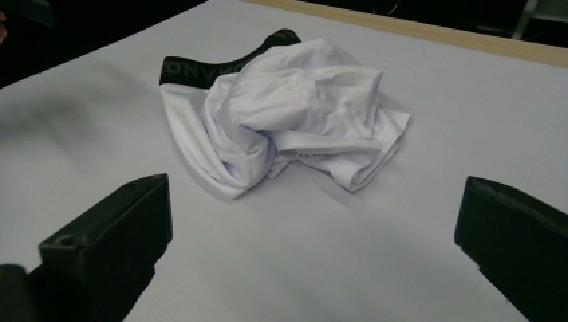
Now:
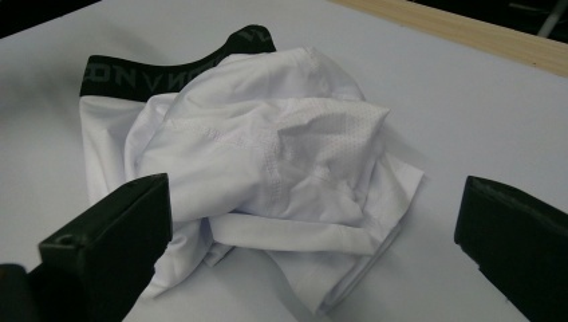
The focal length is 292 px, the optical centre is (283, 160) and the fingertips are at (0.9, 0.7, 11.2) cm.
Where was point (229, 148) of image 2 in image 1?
[285, 92]
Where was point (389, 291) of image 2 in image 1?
[394, 179]
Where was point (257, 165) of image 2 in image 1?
[305, 99]
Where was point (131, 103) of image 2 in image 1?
[195, 89]
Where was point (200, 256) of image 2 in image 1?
[266, 168]
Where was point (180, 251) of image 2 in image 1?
[257, 158]
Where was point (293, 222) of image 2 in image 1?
[329, 137]
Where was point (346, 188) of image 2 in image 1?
[360, 121]
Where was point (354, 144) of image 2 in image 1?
[362, 92]
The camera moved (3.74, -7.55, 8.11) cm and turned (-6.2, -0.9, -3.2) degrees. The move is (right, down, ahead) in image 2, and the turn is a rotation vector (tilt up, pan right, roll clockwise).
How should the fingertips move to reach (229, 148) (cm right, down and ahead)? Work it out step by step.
Same point in image 1: (285, 92)
Lens distortion: small
Without the rotation = (285, 92) rotated by (6.2, 0.9, 3.2) degrees = (295, 58)
Parallax in y = 58 − 148 = -90 px
Pixels from centre = 58 − 160 = -102 px
Depth = (focal length × move down − pixels from centre × move ahead) / parallax = (292 × (-7.55) − (-102) × 8.11) / (-90) = (-2204.6 − (-827.22)) / (-90) = -1377.38 / (-90) = 15.3 cm
Right of the camera = (x − centre x) × depth / focal length = (229 − 283) × 15.3 / 292 = -2.8 cm
Down from the camera = (y − centre y) × depth / focal length = (148 − 160) × 15.3 / 292 = -0.6 cm
From the fingertips = (right, down, depth) − fingertips = (-2.8, -0.6, 15.3) − (0.9, 0.7, 11.2) = (-3.7, -1.3, 4.1) cm
Between the fingers? no
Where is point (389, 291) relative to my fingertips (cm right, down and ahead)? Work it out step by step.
Same point in image 1: (394, 179)
Lens distortion: small
Without the rotation = (394, 179) rotated by (6.2, 0.9, 3.2) degrees = (399, 154)
Parallax in y = 154 − 291 = -137 px
Pixels from centre = 154 − 160 = -6 px
Depth = (focal length × move down − pixels from centre × move ahead) / parallax = (292 × (-7.55) − (-6) × 8.11) / (-137) = (-2204.6 − (-48.66)) / (-137) = -2155.94 / (-137) = 15.7 cm
Right of the camera = (x − centre x) × depth / focal length = (389 − 283) × 15.7 / 292 = 5.7 cm
Down from the camera = (y − centre y) × depth / focal length = (291 − 160) × 15.7 / 292 = 7.0 cm
From the fingertips = (right, down, depth) − fingertips = (5.7, 7.0, 15.7) − (0.9, 0.7, 11.2) = (4.8, 6.3, 4.5) cm
Between the fingers? no
